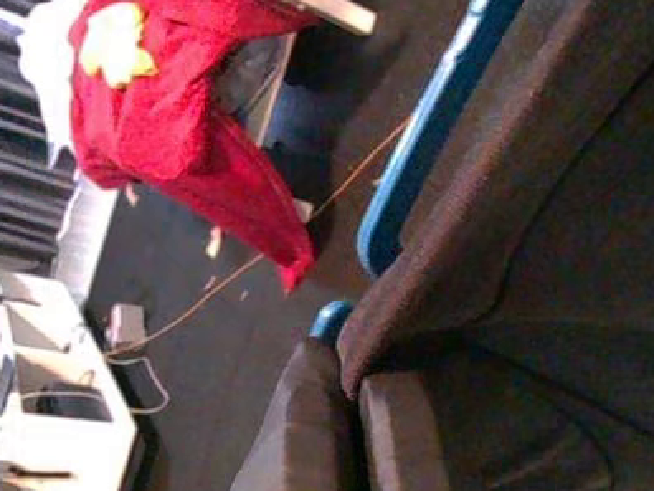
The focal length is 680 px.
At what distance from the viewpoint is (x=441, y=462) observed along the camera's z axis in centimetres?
6.9

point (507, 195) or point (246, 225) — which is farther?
point (246, 225)

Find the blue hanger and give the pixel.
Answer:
(458, 60)

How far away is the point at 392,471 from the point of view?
6.8 cm

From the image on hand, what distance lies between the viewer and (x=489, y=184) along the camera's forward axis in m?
0.079

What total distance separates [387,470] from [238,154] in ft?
3.990

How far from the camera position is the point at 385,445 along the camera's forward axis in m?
0.071

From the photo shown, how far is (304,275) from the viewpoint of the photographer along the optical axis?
1477mm

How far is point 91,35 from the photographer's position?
1.398m

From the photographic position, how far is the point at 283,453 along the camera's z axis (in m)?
0.072

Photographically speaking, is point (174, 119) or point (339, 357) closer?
point (339, 357)

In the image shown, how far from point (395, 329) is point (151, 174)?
4.044ft

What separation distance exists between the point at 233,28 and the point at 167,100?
0.179 metres

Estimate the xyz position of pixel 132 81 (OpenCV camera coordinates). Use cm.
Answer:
(-38.4, -32.2, 131.9)

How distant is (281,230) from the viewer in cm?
138.1

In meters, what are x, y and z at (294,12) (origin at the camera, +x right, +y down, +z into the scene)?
(-0.060, -0.421, 1.228)

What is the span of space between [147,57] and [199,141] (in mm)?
236
